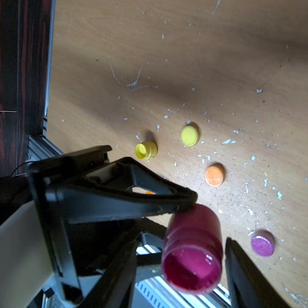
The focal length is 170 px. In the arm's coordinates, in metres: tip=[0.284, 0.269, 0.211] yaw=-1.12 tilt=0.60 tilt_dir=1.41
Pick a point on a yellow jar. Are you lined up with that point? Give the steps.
Yellow jar: pixel (145, 150)
Where the gripper would land if lowered vertically: (177, 250)
Error right in the image ≈ -0.164 m
Error up in the image ≈ 0.025 m
Image right, in the arm's axes = (cos(yaw), sin(yaw)) = (cos(-1.12), sin(-1.12)) = (0.436, -0.900)
Image up, in the arm's axes = (-sin(yaw), cos(yaw)) = (0.900, 0.436)
Move = error right × image right + error up × image up = -0.164 × (0.436, -0.900) + 0.025 × (0.900, 0.436) = (-0.049, 0.159) m
New position = tip + move = (0.284, 0.269) + (-0.049, 0.159) = (0.235, 0.428) m
Distance to move = √((-0.049)² + 0.159²) = 0.166 m
Lined up (within 0.02 m)? 0.166 ≥ 0.02, so no
